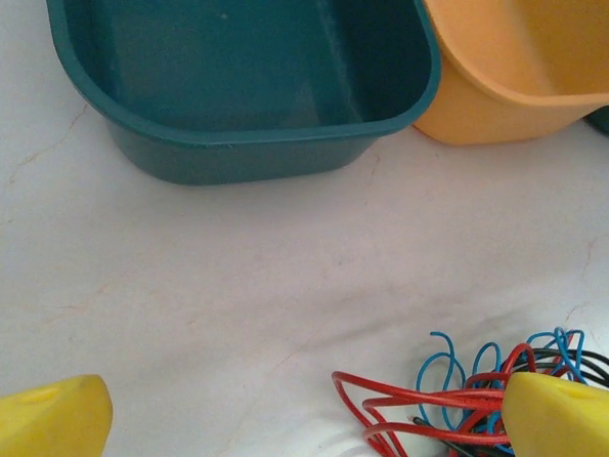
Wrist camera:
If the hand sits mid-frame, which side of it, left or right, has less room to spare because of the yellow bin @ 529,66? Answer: right
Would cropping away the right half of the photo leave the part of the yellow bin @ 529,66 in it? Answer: no
